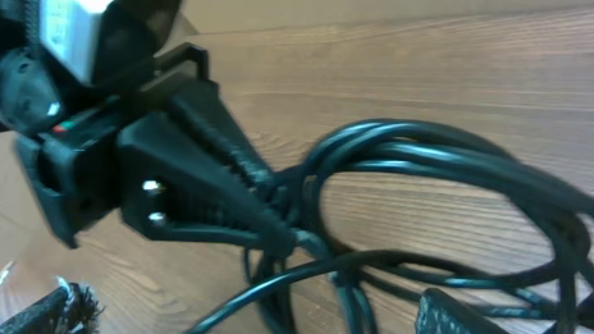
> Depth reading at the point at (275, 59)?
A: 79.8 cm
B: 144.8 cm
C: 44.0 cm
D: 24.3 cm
A: 79.8 cm
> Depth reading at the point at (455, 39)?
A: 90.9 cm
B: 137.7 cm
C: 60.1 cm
C: 60.1 cm
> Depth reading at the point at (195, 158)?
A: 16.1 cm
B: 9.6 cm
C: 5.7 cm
A: 16.1 cm
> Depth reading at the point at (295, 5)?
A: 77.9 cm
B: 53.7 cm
A: 77.9 cm
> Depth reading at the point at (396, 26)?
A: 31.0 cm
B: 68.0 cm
B: 68.0 cm
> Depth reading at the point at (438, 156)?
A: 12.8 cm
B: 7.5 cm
A: 12.8 cm
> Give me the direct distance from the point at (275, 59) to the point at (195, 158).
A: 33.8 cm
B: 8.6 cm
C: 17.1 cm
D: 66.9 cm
D: 66.9 cm
